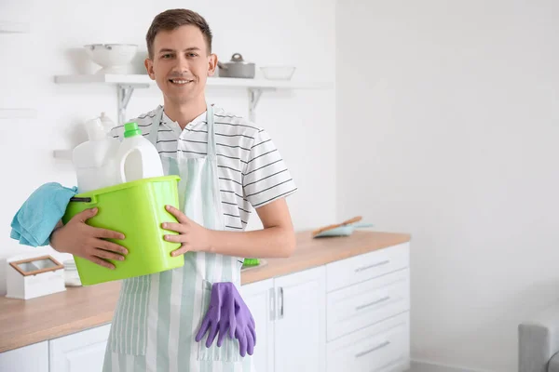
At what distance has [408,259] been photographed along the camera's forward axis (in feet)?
12.6

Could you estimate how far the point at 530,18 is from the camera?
148 inches

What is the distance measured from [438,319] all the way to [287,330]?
4.47 feet

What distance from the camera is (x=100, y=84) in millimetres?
2934

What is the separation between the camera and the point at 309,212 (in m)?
4.21

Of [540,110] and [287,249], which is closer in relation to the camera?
[287,249]

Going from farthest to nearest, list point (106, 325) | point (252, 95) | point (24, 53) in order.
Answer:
point (252, 95) → point (24, 53) → point (106, 325)

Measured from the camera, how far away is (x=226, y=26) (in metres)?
3.58

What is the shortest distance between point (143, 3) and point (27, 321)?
150 cm

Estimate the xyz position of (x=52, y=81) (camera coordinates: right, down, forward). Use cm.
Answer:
(-80, -37, 275)

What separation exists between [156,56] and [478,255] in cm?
274

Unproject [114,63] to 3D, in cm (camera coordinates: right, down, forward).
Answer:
(-59, -43, 276)

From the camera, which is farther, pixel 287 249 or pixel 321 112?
pixel 321 112

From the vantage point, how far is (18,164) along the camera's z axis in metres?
2.65

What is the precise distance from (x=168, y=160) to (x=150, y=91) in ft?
5.18

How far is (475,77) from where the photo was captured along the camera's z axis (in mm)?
3934

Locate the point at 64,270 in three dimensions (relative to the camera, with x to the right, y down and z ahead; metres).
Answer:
(-0.73, 0.29, 2.63)

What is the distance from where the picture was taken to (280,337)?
9.89ft

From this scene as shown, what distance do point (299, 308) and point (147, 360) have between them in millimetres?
1540

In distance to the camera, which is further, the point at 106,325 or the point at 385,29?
the point at 385,29

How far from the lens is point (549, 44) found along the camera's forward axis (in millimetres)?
3719

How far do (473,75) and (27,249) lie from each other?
2365 millimetres

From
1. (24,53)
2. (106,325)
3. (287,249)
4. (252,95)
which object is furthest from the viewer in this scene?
(252,95)
